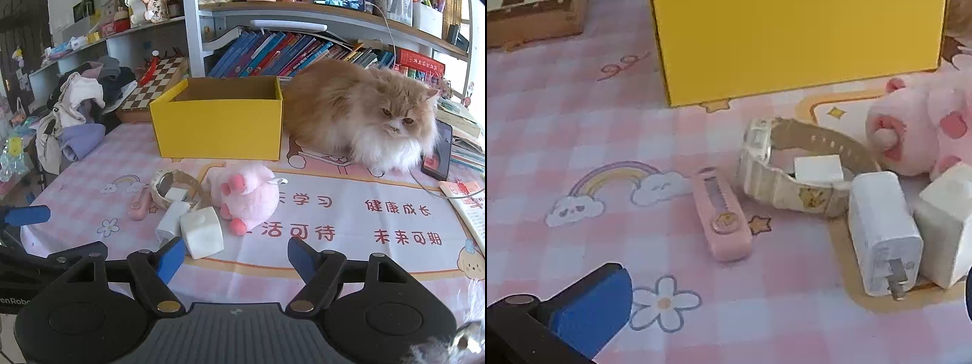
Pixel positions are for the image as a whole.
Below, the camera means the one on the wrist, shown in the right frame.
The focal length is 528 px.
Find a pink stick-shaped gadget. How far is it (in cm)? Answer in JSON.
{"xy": [720, 214], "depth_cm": 29.0}
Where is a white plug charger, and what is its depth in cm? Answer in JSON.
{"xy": [885, 243], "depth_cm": 23.9}
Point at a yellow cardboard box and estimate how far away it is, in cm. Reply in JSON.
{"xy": [800, 13], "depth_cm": 39.0}
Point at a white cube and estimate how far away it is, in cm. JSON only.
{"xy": [959, 221], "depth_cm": 23.8}
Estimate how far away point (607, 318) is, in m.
0.119
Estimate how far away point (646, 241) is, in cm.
29.8
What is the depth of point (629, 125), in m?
0.397
